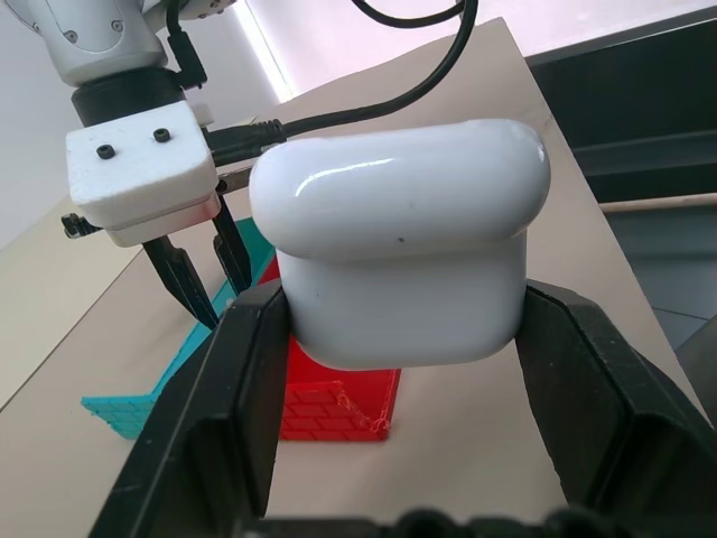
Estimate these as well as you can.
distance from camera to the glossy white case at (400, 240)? 7.4 cm
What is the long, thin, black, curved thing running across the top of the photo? A black cable
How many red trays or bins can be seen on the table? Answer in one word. One
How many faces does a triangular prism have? Five faces
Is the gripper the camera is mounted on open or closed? It is partly open, with its jaws closed around an object.
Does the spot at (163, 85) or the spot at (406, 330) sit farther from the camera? the spot at (163, 85)
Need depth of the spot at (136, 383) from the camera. 24.5 cm
